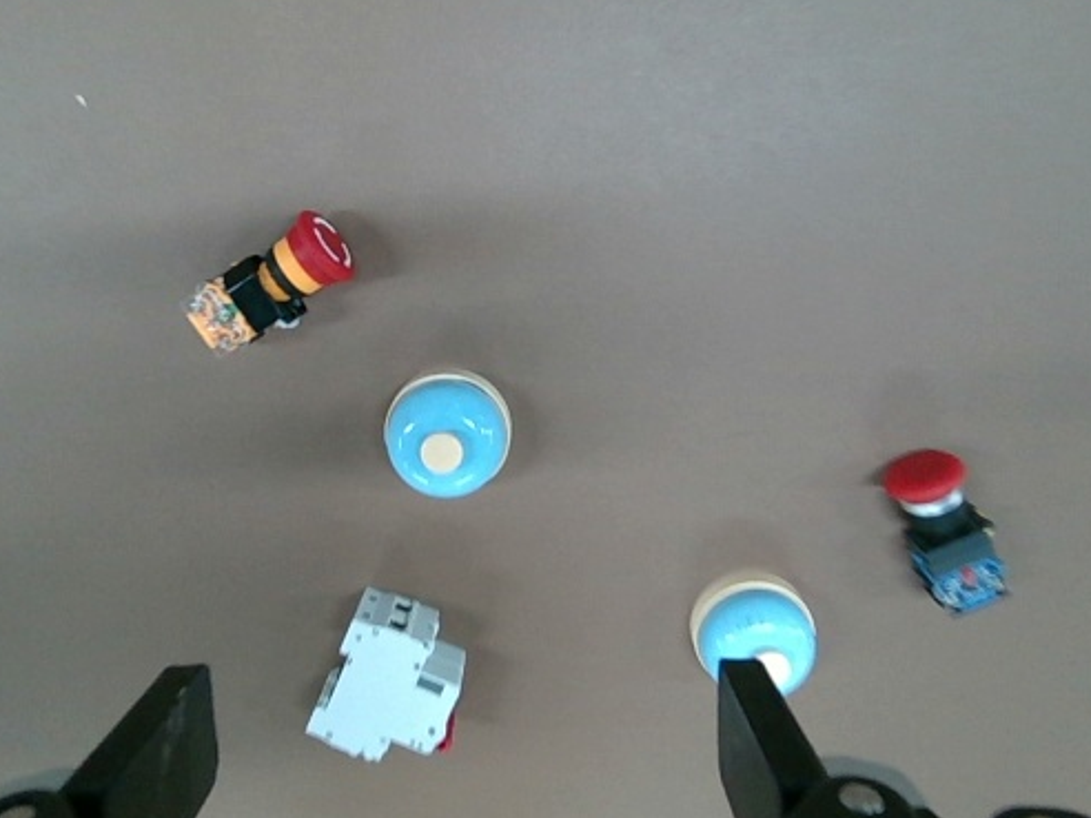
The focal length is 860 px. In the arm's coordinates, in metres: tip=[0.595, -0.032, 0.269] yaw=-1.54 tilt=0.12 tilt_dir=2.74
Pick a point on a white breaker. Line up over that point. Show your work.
White breaker: at (395, 688)
Where the gripper would land: (522, 360)
Gap right in the image ≈ -0.065 m
Gap up in the image ≈ -0.166 m
Image right, in the arm's axes = (cos(yaw), sin(yaw)) = (cos(-1.54), sin(-1.54)) = (0.031, -1.000)
Image up, in the arm's axes = (-sin(yaw), cos(yaw)) = (1.000, 0.031)
Move = gap right · image right + gap up · image up = -0.065 · (0.031, -1.000) + (-0.166) · (1.000, 0.031) = (-0.168, 0.060) m
Goal = tip + move = (0.595, -0.032) + (-0.168, 0.060) = (0.427, 0.028) m
Length of the move = √((-0.168)² + 0.060²) = 0.178 m
Lined up before the move (within 0.02 m)? 0.178 ≥ 0.02, so no
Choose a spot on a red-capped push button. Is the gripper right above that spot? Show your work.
Red-capped push button: at (923, 477)
Where the gripper would land: (522, 360)
Gap right in the image ≈ 0.196 m
Gap up in the image ≈ -0.054 m
Image right, in the arm's axes = (cos(yaw), sin(yaw)) = (cos(-1.54), sin(-1.54)) = (0.031, -1.000)
Image up, in the arm's axes = (-sin(yaw), cos(yaw)) = (1.000, 0.031)
Move = gap right · image right + gap up · image up = 0.196 · (0.031, -1.000) + (-0.054) · (1.000, 0.031) = (-0.048, -0.198) m
Goal = tip + move = (0.595, -0.032) + (-0.048, -0.198) = (0.547, -0.230) m
Length of the move = √((-0.048)² + (-0.198)²) = 0.204 m
Lined up (within 0.02 m)? 0.204 ≥ 0.02, so no
